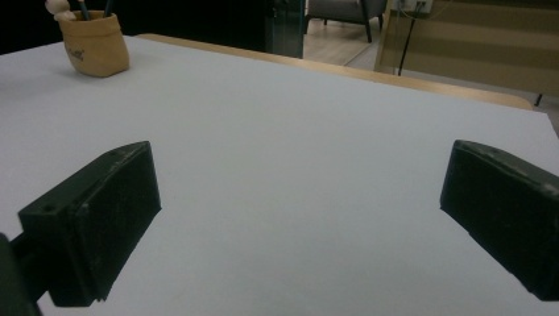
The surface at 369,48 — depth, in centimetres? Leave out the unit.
302.2
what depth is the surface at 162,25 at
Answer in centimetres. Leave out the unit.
132.4
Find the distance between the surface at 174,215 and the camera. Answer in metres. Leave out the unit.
0.205
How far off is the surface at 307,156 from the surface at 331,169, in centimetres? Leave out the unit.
2.7
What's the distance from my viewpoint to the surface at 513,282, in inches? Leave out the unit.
6.3
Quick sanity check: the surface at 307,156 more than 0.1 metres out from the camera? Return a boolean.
True
